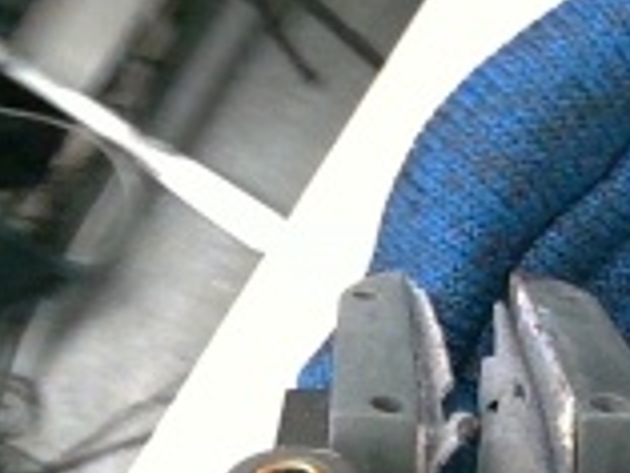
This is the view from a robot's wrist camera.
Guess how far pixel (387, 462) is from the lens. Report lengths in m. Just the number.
0.08
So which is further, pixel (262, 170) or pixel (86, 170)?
pixel (86, 170)
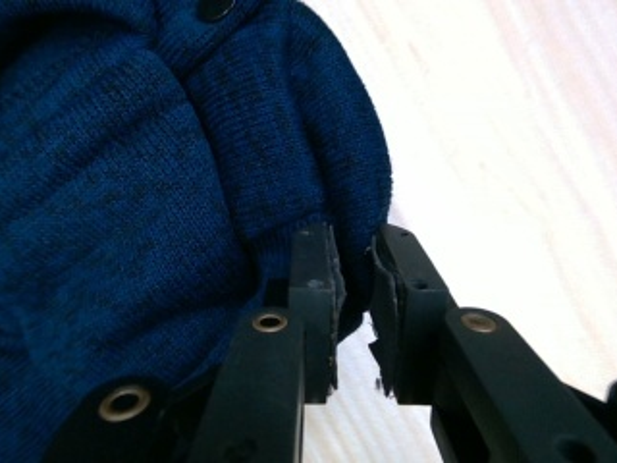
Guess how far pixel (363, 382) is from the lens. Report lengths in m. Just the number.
0.18
